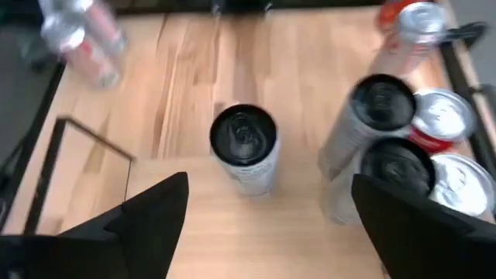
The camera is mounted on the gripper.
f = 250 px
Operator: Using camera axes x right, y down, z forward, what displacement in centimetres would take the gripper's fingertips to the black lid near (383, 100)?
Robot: [9.7, -5.1, 9.7]
